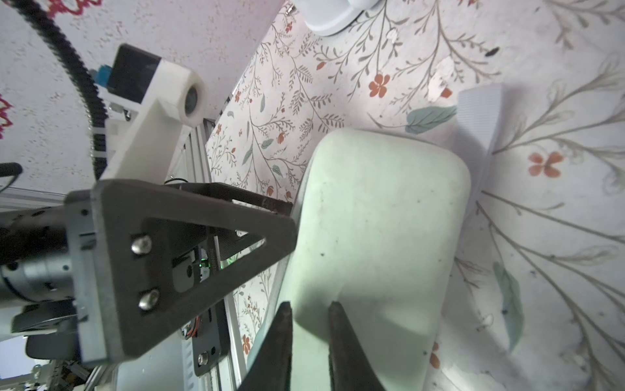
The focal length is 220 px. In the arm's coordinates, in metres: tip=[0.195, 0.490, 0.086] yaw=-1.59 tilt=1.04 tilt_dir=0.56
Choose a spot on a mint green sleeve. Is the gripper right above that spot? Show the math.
Mint green sleeve: at (379, 220)
Where the gripper would land: (311, 316)
Offset right in the image ~ 0.032 m
Offset up in the image ~ 0.036 m
Image right, in the arm's axes = (cos(yaw), sin(yaw)) = (cos(-1.59), sin(-1.59)) = (-0.019, -1.000)
Image up, in the arm's axes = (-sin(yaw), cos(yaw)) = (1.000, -0.019)
Move = offset right * image right + offset up * image up = 0.032 * (-0.019, -1.000) + 0.036 * (1.000, -0.019) = (0.035, -0.033) m
New position = tip + move = (0.195, 0.490) + (0.035, -0.033) = (0.230, 0.457) m
Length of the move = sqrt(0.035**2 + (-0.033)**2) = 0.048 m
Lined up (within 0.02 m)? 0.048 >= 0.02, so no
